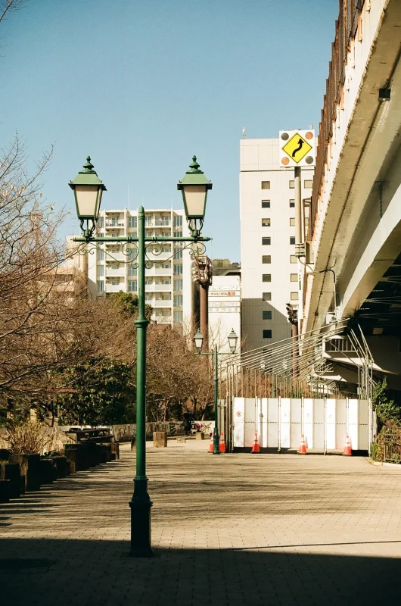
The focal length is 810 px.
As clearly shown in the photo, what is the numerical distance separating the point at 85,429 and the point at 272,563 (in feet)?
71.4

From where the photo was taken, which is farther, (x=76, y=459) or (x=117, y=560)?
(x=76, y=459)

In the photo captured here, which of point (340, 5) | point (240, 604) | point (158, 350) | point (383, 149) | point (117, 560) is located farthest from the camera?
point (158, 350)

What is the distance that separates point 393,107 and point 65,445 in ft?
47.7

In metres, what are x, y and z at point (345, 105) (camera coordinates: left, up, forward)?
(-1.99, 2.70, 11.18)

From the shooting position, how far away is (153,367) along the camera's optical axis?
5138 cm

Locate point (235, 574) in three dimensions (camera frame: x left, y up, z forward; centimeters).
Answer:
(-36, -276, 828)

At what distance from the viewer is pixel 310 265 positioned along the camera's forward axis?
21375 millimetres

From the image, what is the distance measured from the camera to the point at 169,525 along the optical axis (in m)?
11.9

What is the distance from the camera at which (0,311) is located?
14.0 metres

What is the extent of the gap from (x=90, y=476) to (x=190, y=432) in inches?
1423

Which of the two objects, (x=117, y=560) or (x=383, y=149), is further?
(x=383, y=149)

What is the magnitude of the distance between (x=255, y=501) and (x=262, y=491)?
201 cm

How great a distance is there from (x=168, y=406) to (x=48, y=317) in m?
45.3

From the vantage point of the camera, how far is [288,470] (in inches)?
887

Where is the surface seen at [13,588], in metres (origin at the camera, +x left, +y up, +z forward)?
(1.73, -2.64, 7.55)

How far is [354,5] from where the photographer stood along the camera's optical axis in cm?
1019

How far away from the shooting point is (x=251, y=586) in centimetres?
777

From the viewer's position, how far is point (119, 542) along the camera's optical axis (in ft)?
33.3

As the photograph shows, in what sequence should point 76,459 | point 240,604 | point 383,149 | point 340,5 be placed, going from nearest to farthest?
point 240,604 → point 383,149 → point 340,5 → point 76,459

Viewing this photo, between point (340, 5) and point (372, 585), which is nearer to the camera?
point (372, 585)

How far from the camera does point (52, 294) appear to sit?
21.7 meters

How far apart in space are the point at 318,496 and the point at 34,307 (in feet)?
22.1
